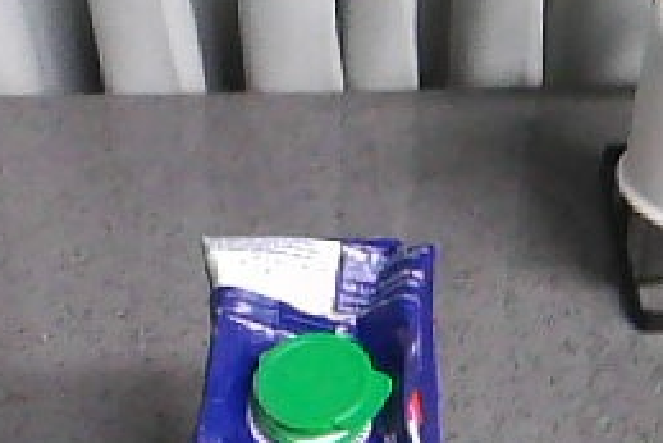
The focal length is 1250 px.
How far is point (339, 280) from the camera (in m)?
0.343
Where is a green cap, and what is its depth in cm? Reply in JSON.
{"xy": [321, 390], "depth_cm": 31.5}
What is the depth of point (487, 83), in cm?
75.1
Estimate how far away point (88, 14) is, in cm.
73.8
